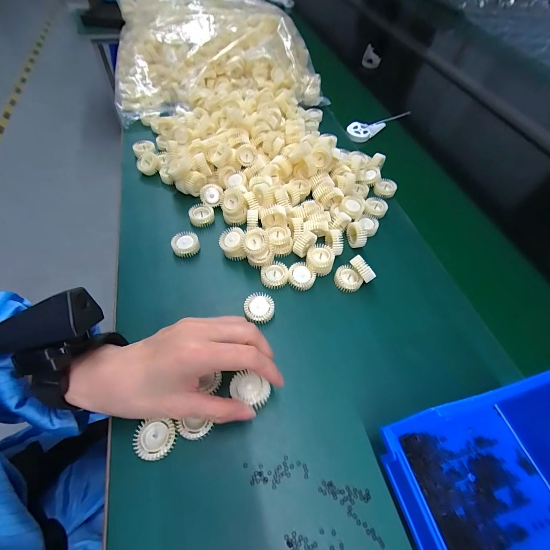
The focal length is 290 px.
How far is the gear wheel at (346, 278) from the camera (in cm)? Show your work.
Opposite edges: (337, 269), (357, 290)
Physical size ≈ 3.4 cm
Size in the image = √((357 − 337)² + (290 − 269)²) = 29 px
Depth = focal length × physical size / size in the image = 290 × 3.4 / 29 = 34.0 cm
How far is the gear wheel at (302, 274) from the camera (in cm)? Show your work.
Opposite edges: (302, 262), (302, 291)
Physical size ≈ 3.3 cm
Size in the image = 291 − 262 = 29 px
Depth = focal length × physical size / size in the image = 290 × 3.3 / 29 = 33.0 cm
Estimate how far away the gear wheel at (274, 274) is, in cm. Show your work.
Opposite edges: (260, 275), (288, 275)
Physical size ≈ 3.3 cm
Size in the image = 288 − 260 = 28 px
Depth = focal length × physical size / size in the image = 290 × 3.3 / 28 = 34.2 cm
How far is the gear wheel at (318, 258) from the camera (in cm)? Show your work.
Opposite edges: (320, 245), (320, 276)
Physical size ≈ 3.7 cm
Size in the image = 276 − 245 = 31 px
Depth = focal length × physical size / size in the image = 290 × 3.7 / 31 = 34.6 cm
